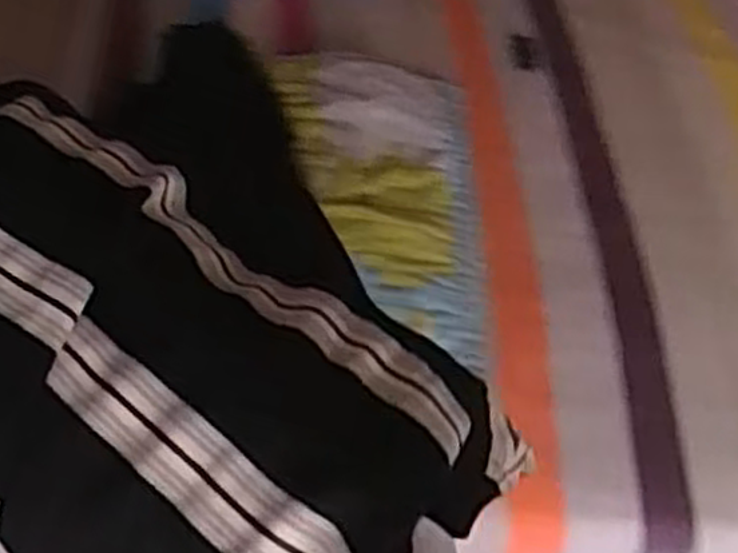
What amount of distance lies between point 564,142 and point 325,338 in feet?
3.409

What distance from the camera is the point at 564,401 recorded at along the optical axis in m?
1.114

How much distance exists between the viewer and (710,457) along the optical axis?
111.5 centimetres

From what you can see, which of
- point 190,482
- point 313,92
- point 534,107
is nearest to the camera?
point 190,482

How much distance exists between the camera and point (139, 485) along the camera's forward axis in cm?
27.6

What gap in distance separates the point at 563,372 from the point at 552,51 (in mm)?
471

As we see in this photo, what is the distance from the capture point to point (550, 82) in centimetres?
135.3

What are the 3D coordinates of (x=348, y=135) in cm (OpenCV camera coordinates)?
(-2.7, -17.9, 121.7)

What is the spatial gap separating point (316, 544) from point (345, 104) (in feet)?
3.265

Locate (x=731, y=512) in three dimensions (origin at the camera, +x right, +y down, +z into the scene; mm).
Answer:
(386, 250, 1085)

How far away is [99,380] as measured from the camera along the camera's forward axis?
0.291 m

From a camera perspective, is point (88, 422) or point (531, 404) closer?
point (88, 422)

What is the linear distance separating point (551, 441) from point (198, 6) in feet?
2.402

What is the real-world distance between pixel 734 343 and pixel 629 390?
0.141m

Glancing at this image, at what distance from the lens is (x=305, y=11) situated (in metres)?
1.296

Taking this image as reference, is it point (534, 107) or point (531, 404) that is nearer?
point (531, 404)

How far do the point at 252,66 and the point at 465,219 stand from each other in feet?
1.130

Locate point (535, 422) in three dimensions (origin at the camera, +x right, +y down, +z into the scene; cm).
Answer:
(17.9, 15.7, 108.0)

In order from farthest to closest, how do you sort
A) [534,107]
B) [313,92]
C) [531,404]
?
[534,107] → [313,92] → [531,404]

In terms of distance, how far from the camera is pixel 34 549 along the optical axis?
278mm

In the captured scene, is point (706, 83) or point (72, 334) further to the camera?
point (706, 83)

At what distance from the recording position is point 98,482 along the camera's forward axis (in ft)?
0.912

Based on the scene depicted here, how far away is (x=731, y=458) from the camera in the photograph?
1111 mm
